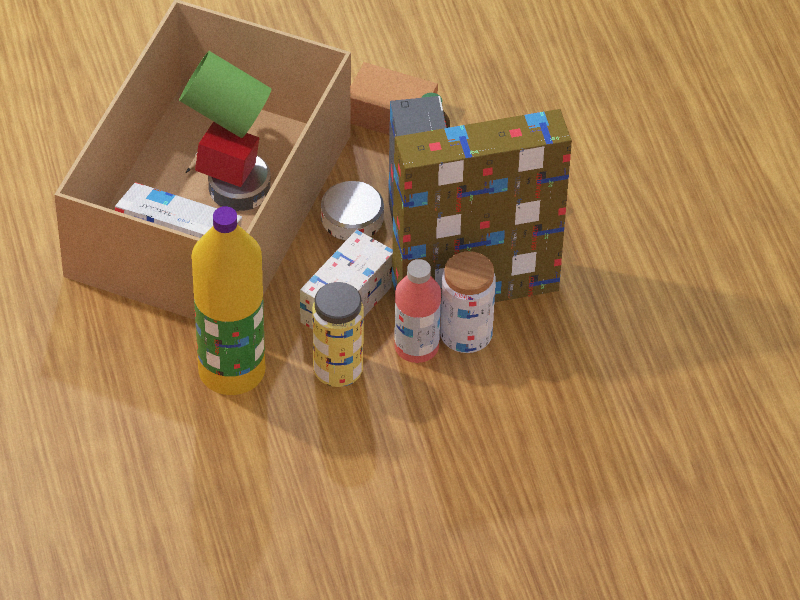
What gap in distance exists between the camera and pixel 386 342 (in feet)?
13.700

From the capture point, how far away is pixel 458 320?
4109 millimetres

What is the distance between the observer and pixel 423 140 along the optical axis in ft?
13.094

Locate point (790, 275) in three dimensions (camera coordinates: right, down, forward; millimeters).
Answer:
(526, -33, 4256)

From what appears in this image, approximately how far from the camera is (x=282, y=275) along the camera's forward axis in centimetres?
424.4

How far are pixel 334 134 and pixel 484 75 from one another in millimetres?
277

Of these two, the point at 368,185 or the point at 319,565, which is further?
the point at 368,185

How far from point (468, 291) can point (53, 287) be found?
57.5 cm

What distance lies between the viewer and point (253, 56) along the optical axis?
434.5 cm

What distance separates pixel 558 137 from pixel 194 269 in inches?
19.24

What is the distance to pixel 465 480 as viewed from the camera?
403.9cm

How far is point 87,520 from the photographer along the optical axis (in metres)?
3.992

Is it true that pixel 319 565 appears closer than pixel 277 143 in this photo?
Yes

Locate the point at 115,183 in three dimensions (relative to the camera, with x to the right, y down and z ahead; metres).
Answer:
(-0.388, -0.159, 4.308)

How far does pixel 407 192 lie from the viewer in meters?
3.998

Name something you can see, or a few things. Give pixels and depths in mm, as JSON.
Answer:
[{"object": "bottle", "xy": [417, 314], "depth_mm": 4075}]

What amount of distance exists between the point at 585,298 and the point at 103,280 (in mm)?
643

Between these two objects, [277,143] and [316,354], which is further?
[277,143]
